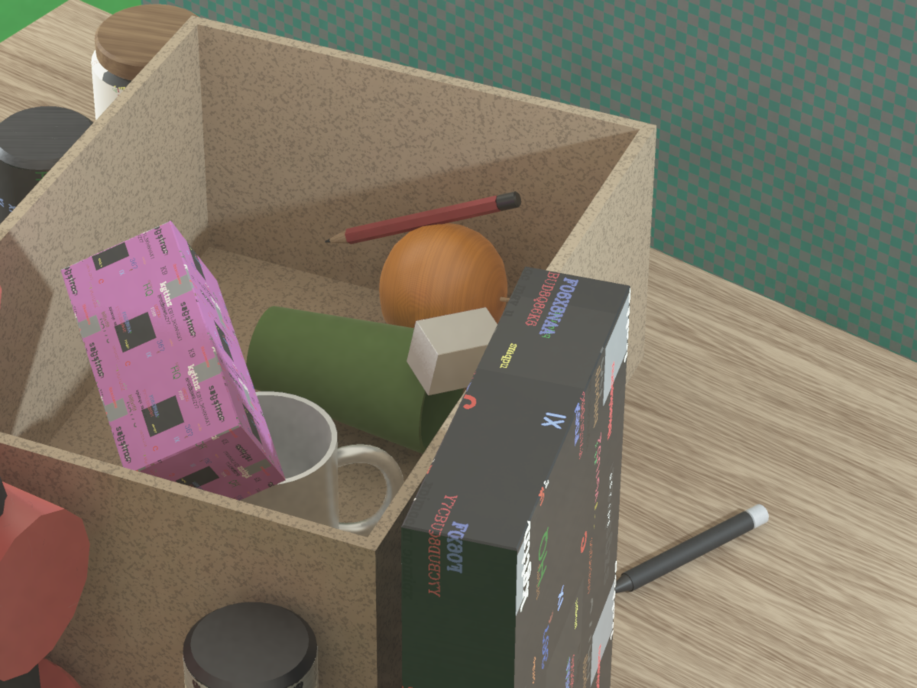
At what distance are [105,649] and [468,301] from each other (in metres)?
0.32

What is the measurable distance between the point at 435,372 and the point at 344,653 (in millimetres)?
224

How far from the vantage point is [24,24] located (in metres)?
3.67

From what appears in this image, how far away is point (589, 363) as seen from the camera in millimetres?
1430

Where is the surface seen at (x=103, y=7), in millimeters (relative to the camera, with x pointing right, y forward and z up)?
(-422, 3705, 400)

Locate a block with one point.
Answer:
(449, 348)

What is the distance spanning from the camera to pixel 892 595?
1739 mm

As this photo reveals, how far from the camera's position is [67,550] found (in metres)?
1.53

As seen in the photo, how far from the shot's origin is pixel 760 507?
1.78 metres

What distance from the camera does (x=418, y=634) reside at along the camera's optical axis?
137.7cm

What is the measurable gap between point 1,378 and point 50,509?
25.6 centimetres

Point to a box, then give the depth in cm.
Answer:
(171, 366), 161.2 cm

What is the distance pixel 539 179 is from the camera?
6.069 ft

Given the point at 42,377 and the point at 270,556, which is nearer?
the point at 270,556

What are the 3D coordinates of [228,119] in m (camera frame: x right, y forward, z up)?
(-0.142, 1.919, 0.138)

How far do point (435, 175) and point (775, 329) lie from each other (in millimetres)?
235

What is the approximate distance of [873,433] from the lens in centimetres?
185.0

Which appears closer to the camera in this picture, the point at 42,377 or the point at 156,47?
the point at 42,377
